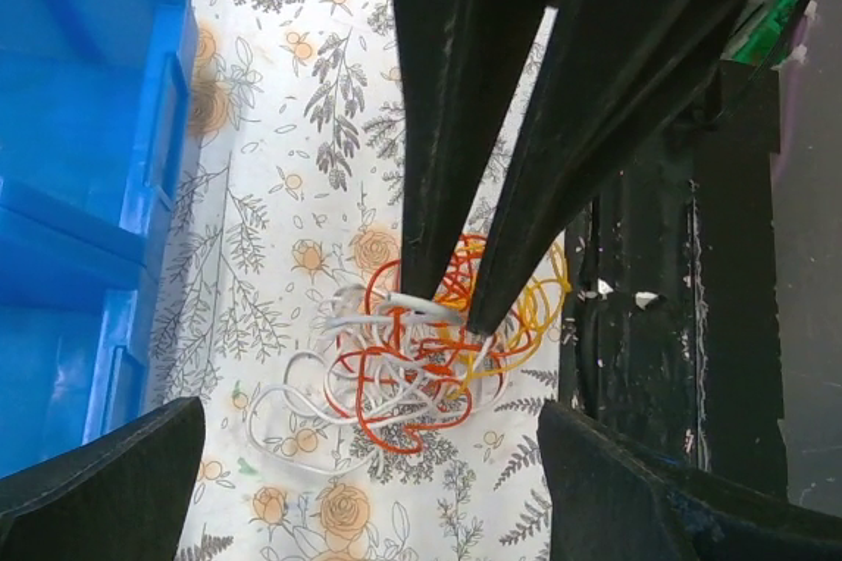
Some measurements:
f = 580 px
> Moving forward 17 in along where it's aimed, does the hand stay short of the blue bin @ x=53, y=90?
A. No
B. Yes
A
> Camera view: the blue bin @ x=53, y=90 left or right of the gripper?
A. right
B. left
B
